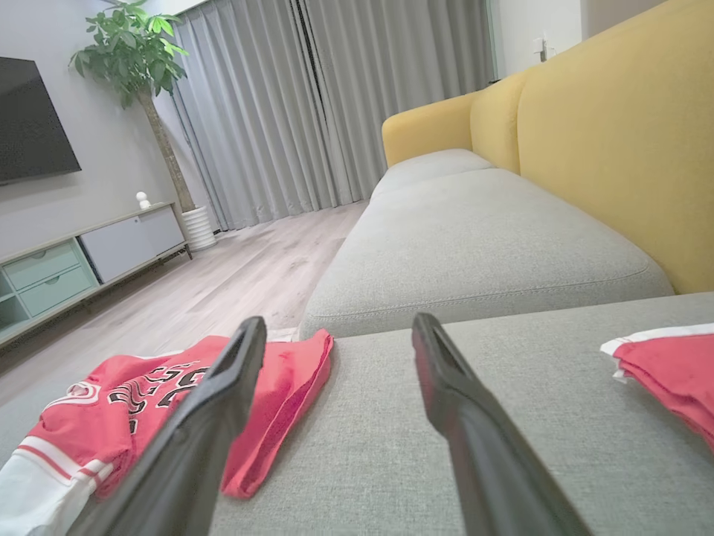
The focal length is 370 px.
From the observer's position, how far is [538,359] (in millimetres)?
306

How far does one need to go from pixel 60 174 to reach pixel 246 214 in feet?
6.098

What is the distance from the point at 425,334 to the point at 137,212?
2933 mm

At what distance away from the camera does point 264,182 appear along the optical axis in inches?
151.58

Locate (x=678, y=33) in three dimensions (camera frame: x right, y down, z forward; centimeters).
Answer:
(42.7, -31.2, 50.9)

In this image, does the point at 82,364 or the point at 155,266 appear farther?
the point at 155,266

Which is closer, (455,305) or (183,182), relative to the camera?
(455,305)

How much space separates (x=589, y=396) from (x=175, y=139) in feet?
13.672

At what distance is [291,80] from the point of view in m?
3.498

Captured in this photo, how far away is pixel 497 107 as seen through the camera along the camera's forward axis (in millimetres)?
1681

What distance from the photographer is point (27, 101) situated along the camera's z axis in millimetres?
2149

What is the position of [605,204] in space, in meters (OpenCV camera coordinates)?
(0.477, -0.122, 0.737)

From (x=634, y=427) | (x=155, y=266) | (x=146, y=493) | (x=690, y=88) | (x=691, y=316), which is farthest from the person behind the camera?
(x=155, y=266)

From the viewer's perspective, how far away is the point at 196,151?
3.831 metres

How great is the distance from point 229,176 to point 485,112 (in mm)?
2791

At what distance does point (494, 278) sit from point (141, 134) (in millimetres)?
3547

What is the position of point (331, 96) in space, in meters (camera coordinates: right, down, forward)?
(-0.244, -1.580, 3.496)

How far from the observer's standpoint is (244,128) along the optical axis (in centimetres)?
370.0

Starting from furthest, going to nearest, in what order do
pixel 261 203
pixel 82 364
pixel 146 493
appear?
pixel 261 203
pixel 82 364
pixel 146 493

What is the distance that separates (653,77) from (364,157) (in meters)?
3.185

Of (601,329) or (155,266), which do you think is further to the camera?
(155,266)

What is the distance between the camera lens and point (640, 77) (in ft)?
1.947

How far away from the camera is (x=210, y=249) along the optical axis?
3301mm
